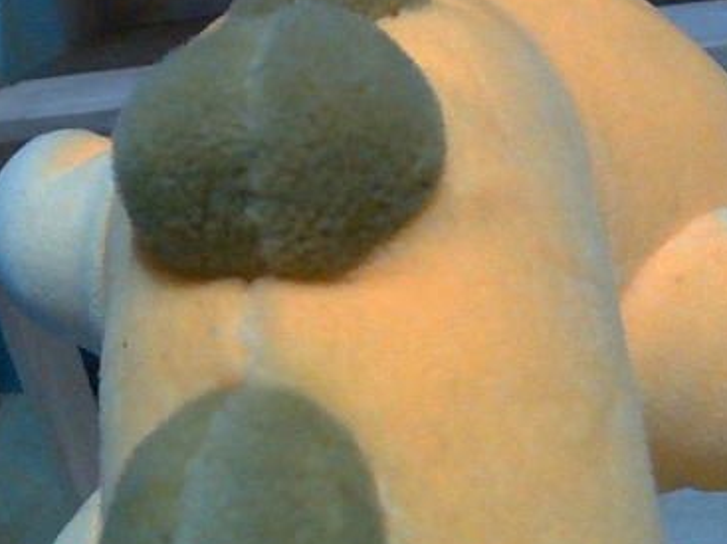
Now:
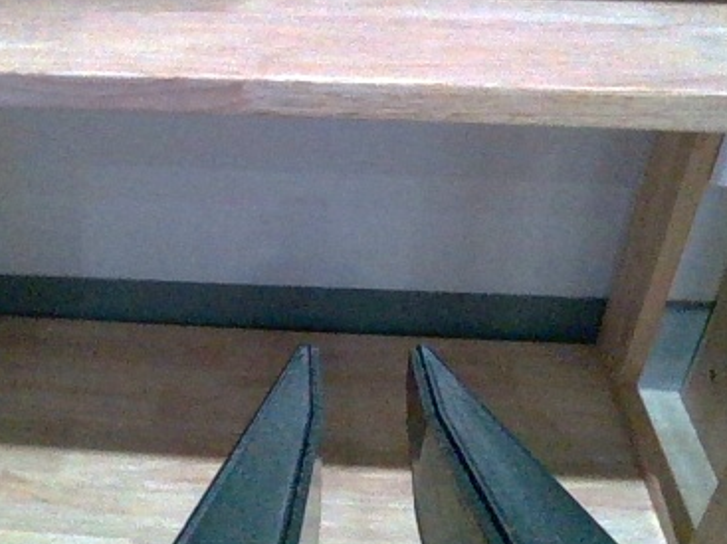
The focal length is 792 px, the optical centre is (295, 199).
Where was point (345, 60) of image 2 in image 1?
hidden
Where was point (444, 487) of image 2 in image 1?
on the gripper
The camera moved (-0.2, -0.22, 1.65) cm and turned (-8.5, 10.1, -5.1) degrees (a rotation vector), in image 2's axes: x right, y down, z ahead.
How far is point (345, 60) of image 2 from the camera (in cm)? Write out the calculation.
Same point in image 1: hidden, so can't triangulate
Depth ~ 32.7 cm
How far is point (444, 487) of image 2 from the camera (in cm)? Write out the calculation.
Same point in image 1: it moves with the camera, so can't triangulate
Depth ~ 8.0 cm
